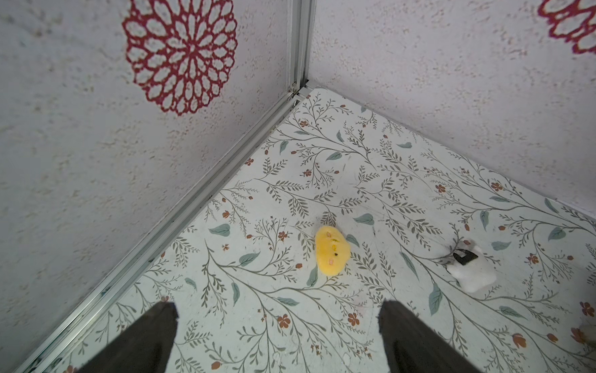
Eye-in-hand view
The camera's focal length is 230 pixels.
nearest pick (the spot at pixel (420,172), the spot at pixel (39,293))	The spot at pixel (39,293).
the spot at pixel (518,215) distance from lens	377 millimeters.
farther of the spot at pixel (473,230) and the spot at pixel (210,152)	The spot at pixel (210,152).
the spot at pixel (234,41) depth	347 millimeters.
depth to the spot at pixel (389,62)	426 millimeters.
